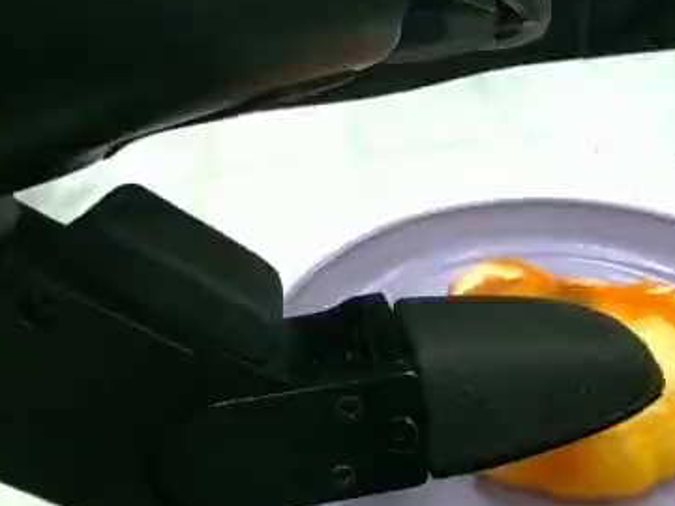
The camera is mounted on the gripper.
- depth at the surface at (462, 237): 12.7 inches
- estimated depth of the surface at (604, 124): 17.9 inches
- viewer distance to the surface at (287, 162): 17.4 inches
- closer: the surface at (497, 222) or the surface at (610, 70): the surface at (497, 222)
- camera-to-surface at (644, 175) distance: 15.5 inches
- distance between the surface at (287, 162) and the surface at (462, 237): 6.0 inches
- the surface at (330, 113) camera depth: 19.7 inches
